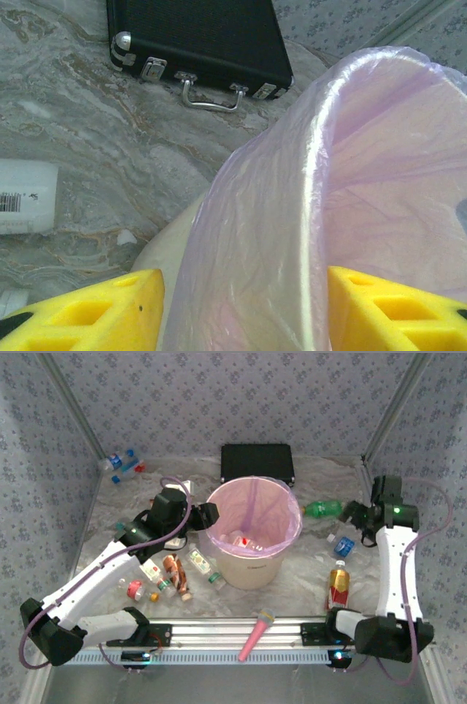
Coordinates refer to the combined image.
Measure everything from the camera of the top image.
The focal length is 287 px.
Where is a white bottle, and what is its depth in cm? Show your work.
Pixel: (26, 197)
Endpoints: (29, 161), (29, 232)
Size in pixels = 232 - 161 = 71 px
Actual size ≈ 6.3 cm
Distance from the camera = focal length * actual size / size in pixels = 287 * 6.3 / 71 = 25.5 cm
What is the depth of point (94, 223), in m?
0.32
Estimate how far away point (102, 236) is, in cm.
31.6
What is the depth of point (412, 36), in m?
0.70
